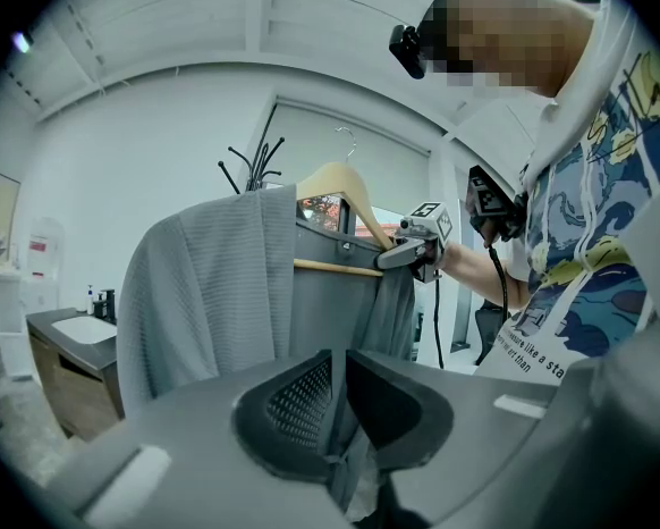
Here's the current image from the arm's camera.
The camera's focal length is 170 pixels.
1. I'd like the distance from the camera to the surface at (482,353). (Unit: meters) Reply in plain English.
The distance between the lens and the surface at (482,353) is 1.255 meters.
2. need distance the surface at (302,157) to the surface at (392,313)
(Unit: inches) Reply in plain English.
The estimated distance from the surface at (392,313) to the surface at (302,157) is 49.5 inches.
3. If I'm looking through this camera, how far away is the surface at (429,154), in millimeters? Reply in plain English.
In camera coordinates, the surface at (429,154) has a depth of 1444 millimeters.
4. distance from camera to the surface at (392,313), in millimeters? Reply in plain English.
Measured from the camera, the surface at (392,313) is 298 millimeters away.
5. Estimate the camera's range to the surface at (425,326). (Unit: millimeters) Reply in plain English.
The surface at (425,326) appears at a camera distance of 1303 millimeters.
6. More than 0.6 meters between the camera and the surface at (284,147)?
Yes
